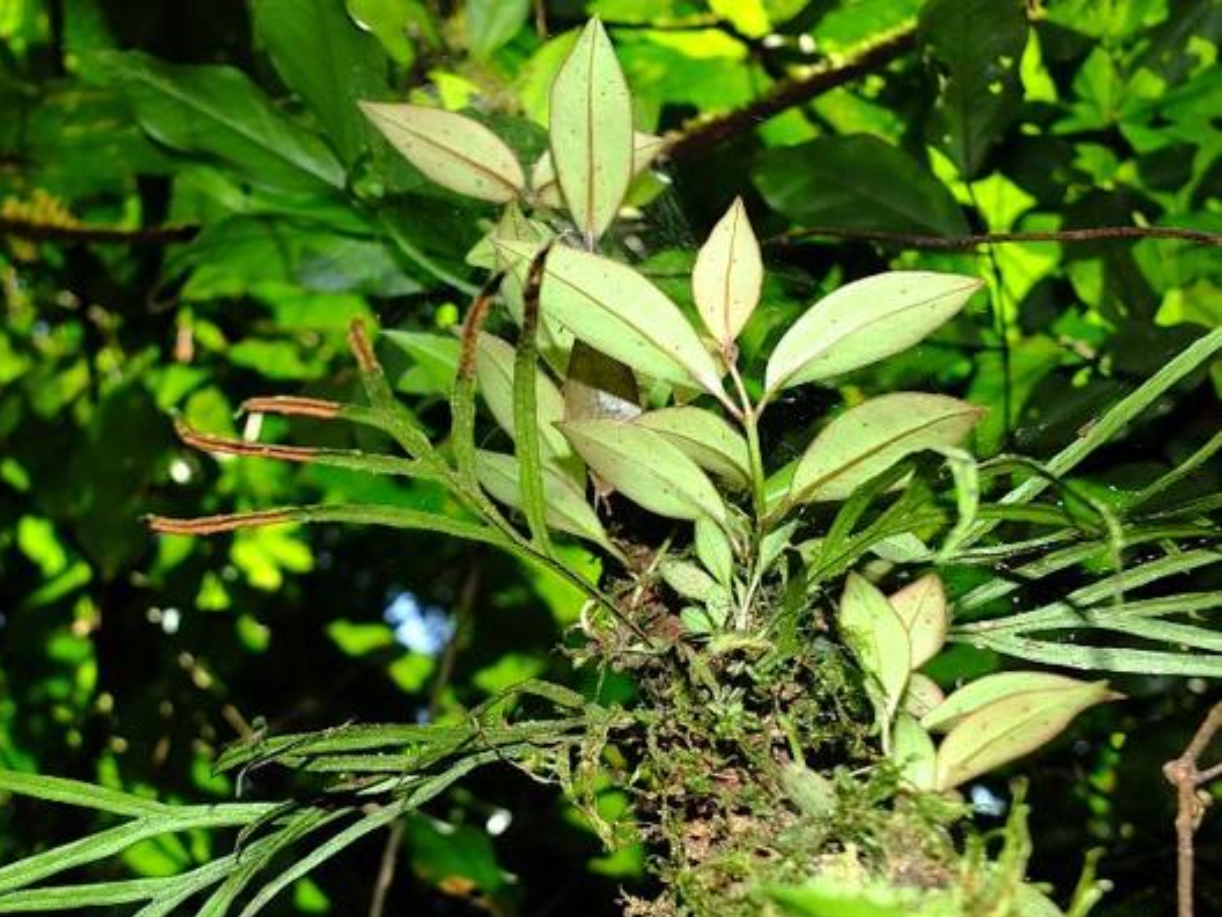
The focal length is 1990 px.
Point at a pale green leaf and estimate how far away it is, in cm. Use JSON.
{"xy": [619, 313], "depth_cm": 37.8}
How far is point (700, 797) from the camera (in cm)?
38.9
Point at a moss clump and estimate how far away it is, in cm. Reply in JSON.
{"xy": [848, 820], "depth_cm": 35.9}
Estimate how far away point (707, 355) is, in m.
0.39
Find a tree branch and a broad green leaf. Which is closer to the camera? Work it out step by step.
Tree branch: at (785, 96), depth ~ 67.5 cm
Broad green leaf: at (218, 119), depth ~ 60.4 cm
Comparison: 60.4 < 67.5
Answer: broad green leaf
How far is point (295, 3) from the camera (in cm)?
58.7
